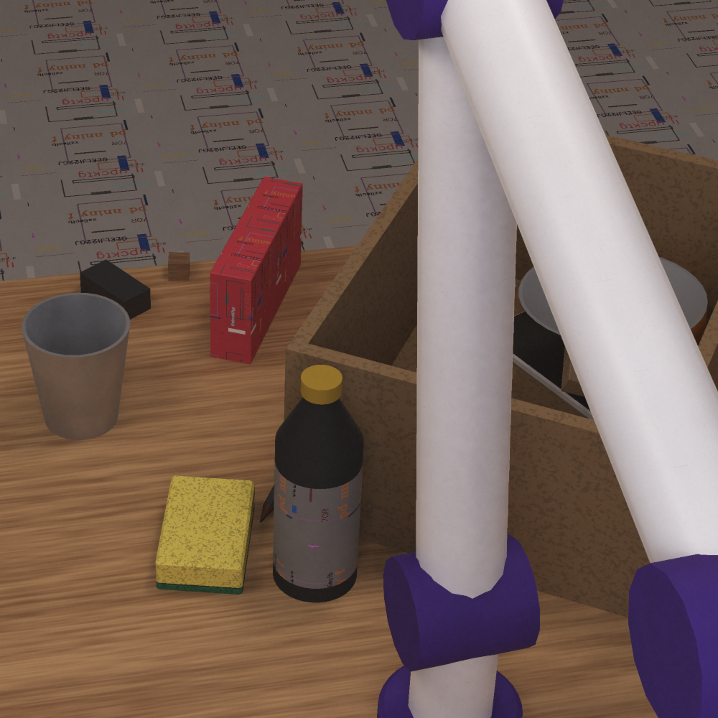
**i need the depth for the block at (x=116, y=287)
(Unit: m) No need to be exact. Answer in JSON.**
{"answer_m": 1.9}

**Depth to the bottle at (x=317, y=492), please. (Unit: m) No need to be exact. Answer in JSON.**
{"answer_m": 1.5}

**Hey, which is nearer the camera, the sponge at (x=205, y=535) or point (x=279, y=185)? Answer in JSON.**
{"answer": "sponge at (x=205, y=535)"}

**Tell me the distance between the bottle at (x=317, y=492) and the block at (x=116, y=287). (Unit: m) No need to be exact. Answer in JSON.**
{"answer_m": 0.4}

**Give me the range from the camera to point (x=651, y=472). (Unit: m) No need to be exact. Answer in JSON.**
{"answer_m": 1.0}

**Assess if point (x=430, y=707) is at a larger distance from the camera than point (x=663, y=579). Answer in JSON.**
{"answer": true}

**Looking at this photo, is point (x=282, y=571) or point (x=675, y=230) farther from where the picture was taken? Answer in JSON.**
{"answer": "point (x=675, y=230)"}

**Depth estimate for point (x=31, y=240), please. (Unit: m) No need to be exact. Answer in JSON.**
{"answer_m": 3.1}

